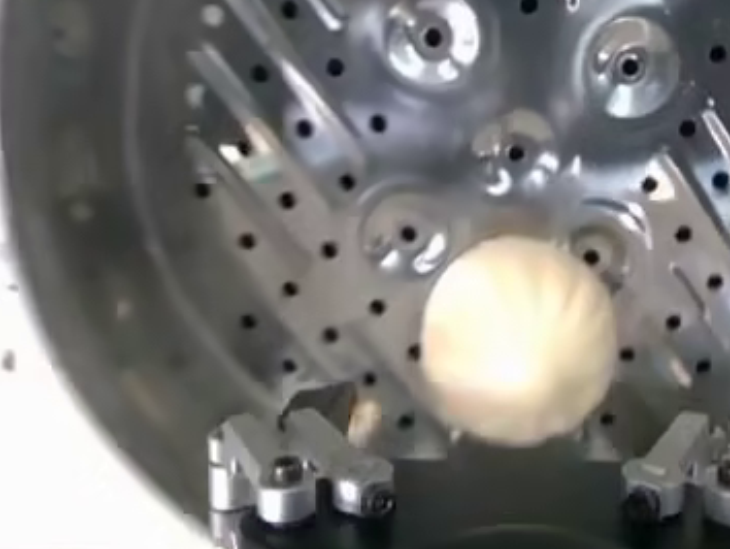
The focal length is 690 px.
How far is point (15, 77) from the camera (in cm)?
17.5
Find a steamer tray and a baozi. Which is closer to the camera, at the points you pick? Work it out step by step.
Steamer tray: at (716, 164), depth ≈ 25.9 cm
Baozi: at (516, 339), depth ≈ 23.3 cm
Depths: 23.3 < 25.9
Answer: baozi
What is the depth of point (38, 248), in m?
0.190
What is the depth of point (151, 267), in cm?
24.9
